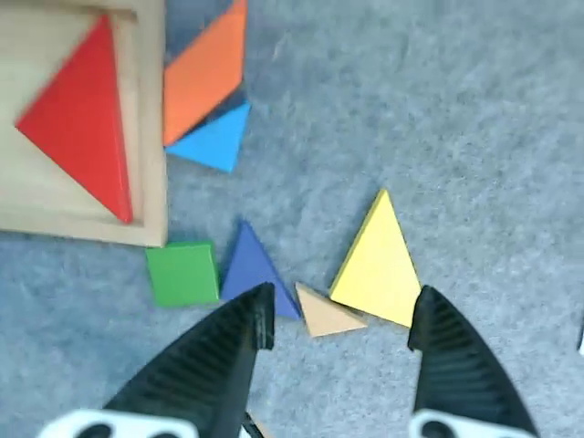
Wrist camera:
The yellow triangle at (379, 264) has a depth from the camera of 0.22 m.
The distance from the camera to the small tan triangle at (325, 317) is 0.23 m.
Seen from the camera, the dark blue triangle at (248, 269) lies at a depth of 0.22 m.
